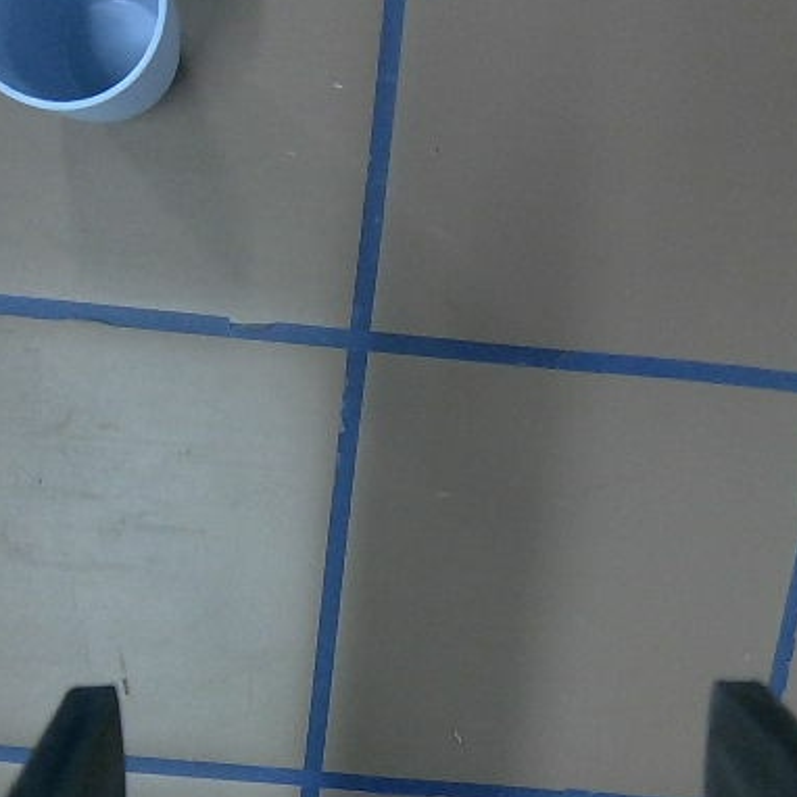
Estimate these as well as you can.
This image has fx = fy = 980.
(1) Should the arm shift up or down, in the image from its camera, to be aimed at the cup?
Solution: Up
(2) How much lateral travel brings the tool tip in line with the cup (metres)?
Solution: Left: 0.14m
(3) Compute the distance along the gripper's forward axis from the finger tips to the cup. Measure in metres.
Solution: ~0.32m
